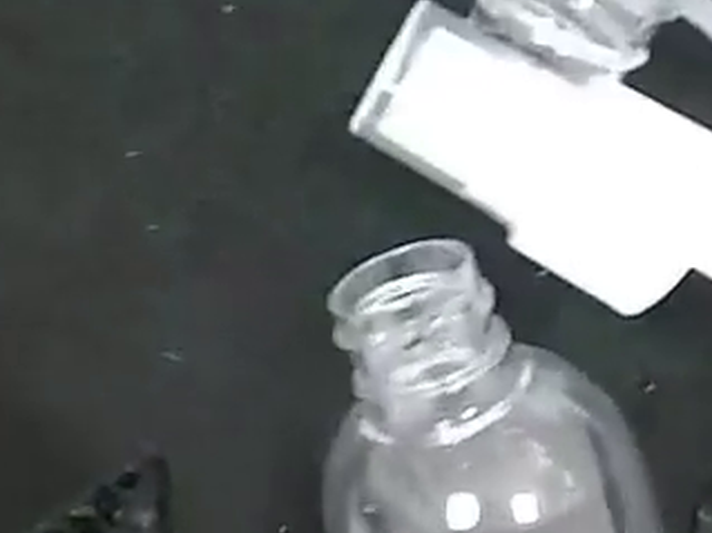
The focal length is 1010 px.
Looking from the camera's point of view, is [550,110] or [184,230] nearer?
[550,110]

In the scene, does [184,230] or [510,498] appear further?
[184,230]

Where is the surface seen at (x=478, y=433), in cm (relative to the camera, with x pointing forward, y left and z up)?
(12.5, -1.5, -2.1)

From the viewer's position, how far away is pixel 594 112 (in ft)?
0.41

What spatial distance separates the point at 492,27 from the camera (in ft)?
0.39

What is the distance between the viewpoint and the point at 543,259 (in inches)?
5.24

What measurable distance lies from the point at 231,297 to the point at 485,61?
5.1 centimetres

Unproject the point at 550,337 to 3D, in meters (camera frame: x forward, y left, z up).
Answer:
(0.153, -0.029, -0.011)

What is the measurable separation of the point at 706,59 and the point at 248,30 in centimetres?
5.9

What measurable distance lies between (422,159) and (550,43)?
0.066 feet

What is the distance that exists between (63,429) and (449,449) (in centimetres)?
6.6

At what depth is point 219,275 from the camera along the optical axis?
5.83 inches

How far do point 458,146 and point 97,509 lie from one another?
0.06 meters

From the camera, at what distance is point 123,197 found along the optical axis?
0.14 m

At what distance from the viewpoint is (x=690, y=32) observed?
13.8 cm

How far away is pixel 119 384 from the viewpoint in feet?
0.51

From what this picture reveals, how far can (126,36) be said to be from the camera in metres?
0.14

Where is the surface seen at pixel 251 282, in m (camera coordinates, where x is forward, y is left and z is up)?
(0.149, 0.015, -0.002)

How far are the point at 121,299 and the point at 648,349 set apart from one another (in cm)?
7.8

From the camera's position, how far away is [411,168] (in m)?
0.14
